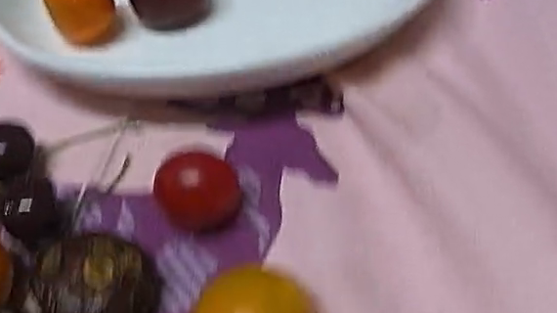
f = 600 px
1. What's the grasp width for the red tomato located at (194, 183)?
2.9 cm
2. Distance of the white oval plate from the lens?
29.3 cm
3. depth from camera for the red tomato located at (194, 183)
21.3 cm
